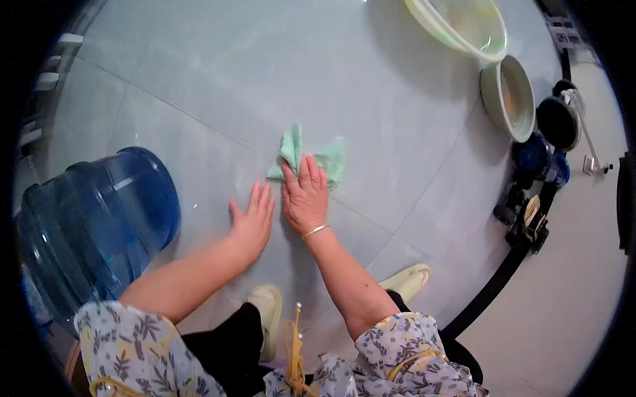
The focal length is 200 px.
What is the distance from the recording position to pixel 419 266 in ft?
1.72

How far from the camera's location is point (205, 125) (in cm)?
34.5

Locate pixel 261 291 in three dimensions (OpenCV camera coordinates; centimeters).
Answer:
(-15.9, 22.5, 47.2)

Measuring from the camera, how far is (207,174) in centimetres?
37.7

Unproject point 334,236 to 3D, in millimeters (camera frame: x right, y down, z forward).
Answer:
(21, 64, 397)

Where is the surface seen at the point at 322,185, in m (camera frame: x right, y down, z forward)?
(-0.003, -0.037, 0.407)

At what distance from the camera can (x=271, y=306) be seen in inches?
18.66

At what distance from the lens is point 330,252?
35.2 cm

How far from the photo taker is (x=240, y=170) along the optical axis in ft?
1.27

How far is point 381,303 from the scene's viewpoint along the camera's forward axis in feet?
0.89

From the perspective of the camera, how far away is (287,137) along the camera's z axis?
1.222 feet

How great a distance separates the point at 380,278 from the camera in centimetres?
56.4

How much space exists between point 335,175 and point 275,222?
0.545ft
